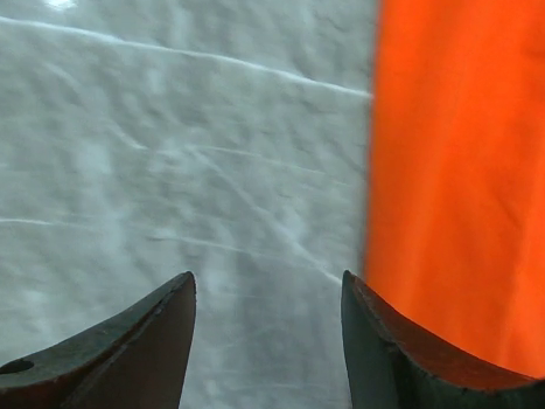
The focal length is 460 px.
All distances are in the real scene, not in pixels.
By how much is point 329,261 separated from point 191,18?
0.11 m

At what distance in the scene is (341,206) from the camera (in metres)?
0.20

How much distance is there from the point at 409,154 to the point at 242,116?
2.77 inches

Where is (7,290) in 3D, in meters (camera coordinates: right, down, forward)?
(-0.114, 0.037, 0.196)

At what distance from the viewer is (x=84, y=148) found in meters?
0.18

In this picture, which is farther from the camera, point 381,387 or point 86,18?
point 86,18

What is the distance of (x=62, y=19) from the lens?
16.9 cm

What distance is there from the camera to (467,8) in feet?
0.58

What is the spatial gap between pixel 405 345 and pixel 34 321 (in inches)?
6.96

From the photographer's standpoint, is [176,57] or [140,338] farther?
[176,57]

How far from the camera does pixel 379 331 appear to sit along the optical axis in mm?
94

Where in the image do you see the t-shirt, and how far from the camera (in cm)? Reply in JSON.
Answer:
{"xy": [507, 148], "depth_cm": 19.2}

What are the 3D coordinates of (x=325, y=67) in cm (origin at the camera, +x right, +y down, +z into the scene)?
(2.1, -5.3, 18.1)

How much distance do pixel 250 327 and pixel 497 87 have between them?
14.8 centimetres

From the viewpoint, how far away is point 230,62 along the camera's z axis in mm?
178

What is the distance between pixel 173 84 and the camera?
0.586ft

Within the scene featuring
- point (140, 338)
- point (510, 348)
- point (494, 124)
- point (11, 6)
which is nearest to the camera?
point (140, 338)

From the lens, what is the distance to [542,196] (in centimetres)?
20.0
